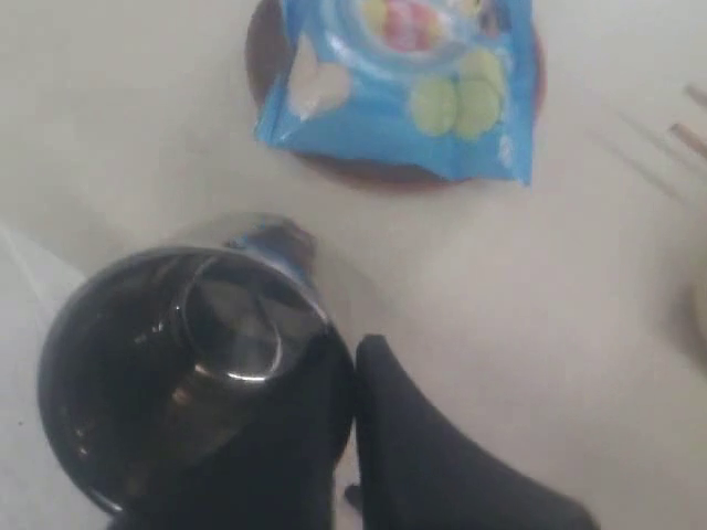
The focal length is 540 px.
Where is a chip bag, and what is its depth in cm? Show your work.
Location: (423, 83)
Edges: (275, 81), (534, 92)
Apparent size = √((534 - 275)² + (92 - 81)²) = 259 px
Real size ≈ 11.6 cm
Distance from the camera = focal length × real size / apparent size = 540 × 11.6 / 259 = 24.2 cm
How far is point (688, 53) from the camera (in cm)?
31.2
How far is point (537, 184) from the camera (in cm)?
28.1
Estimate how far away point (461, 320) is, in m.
0.260
